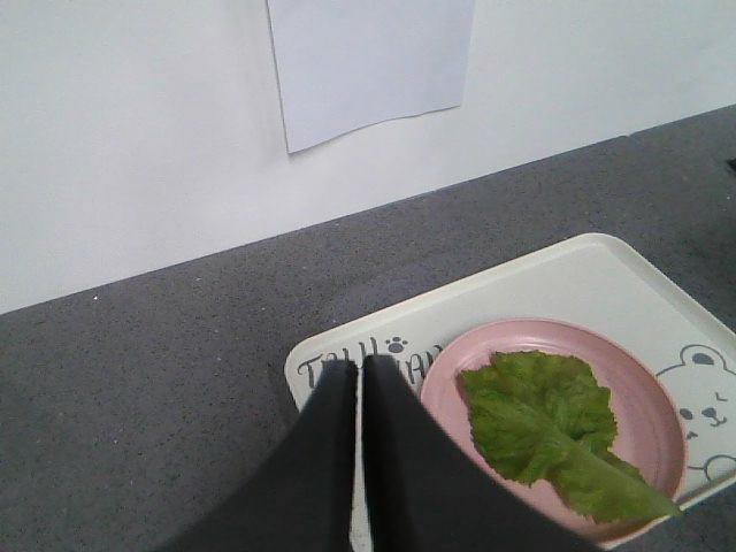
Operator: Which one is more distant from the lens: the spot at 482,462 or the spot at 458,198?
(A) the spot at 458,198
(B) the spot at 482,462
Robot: (A) the spot at 458,198
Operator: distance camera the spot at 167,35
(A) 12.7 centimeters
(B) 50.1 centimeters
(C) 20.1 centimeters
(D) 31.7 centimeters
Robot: (B) 50.1 centimeters
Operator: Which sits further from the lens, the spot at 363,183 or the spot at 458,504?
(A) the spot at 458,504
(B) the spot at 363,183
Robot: (B) the spot at 363,183
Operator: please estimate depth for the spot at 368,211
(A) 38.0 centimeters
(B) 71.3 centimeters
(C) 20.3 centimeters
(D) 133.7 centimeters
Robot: (B) 71.3 centimeters
